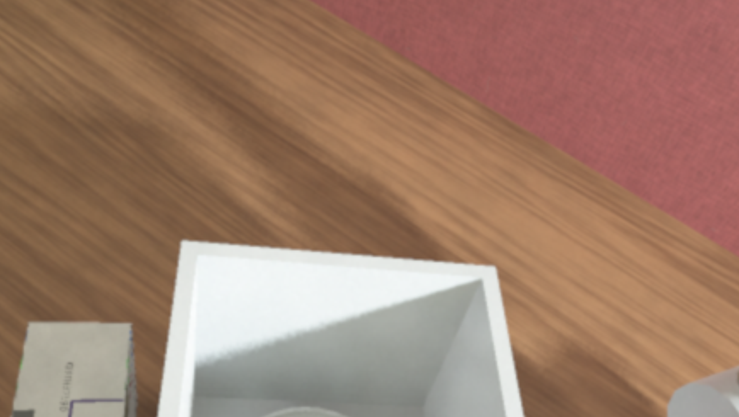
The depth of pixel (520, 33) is 33.7 inches.
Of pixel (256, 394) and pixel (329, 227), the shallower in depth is pixel (256, 394).
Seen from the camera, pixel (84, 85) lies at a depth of 32.6 inches.
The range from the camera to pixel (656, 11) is 29.8 inches.
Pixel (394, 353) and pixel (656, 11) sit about 16.6 inches from each other.
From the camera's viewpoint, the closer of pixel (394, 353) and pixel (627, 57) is pixel (394, 353).
